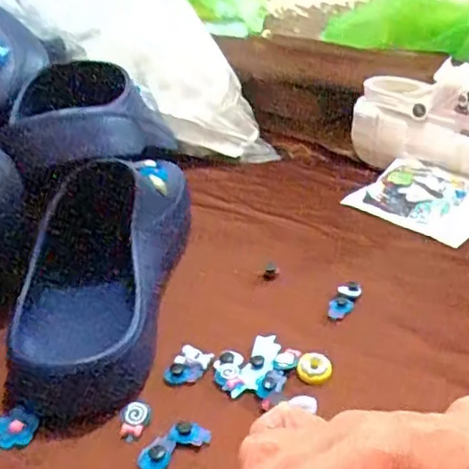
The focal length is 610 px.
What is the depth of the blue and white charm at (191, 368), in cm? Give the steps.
Edge pixels: (199, 349), (172, 386)
Actual size ≈ 3.3 cm
Size in the image = √((199 − 172)² + (386 − 349)²) = 46 px
Depth = focal length × actual size ÷ size in the image = 610 × 3.3 ÷ 46 = 43.8 cm
